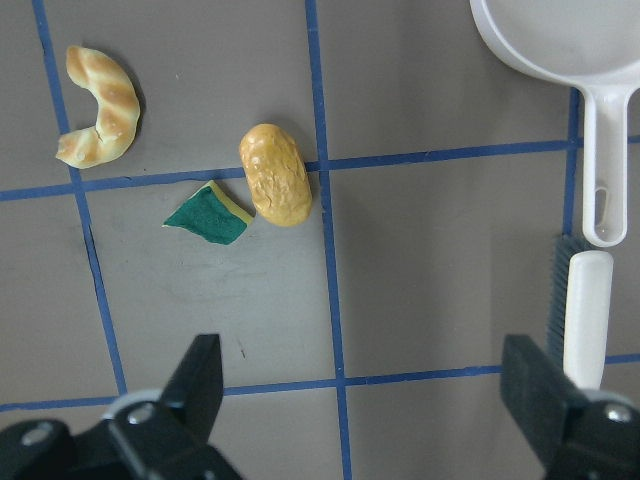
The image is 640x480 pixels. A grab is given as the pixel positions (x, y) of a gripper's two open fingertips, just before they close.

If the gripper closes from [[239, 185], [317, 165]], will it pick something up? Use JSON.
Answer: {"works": true}

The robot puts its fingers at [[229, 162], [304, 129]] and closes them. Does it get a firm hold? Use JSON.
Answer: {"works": true}

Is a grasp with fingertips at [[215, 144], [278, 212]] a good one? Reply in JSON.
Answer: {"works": false, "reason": "misses"}

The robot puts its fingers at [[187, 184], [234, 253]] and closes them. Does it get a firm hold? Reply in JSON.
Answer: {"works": true}

